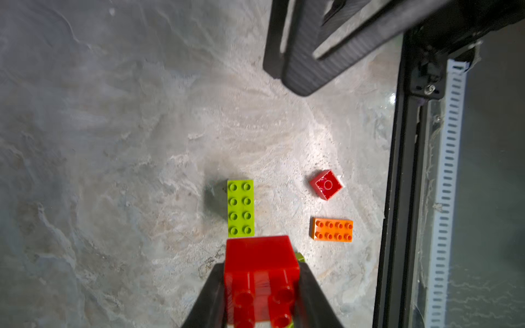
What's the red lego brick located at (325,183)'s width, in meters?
Side to side, the width of the red lego brick located at (325,183) is about 0.037 m.
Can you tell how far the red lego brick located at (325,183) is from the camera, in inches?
In camera coordinates, the red lego brick located at (325,183) has a depth of 11.1 in.
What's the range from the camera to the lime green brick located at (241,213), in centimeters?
The lime green brick located at (241,213) appears at a camera distance of 22.2 cm.
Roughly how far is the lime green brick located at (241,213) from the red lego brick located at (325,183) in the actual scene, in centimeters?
The vector from the lime green brick located at (241,213) to the red lego brick located at (325,183) has a length of 14.0 cm.
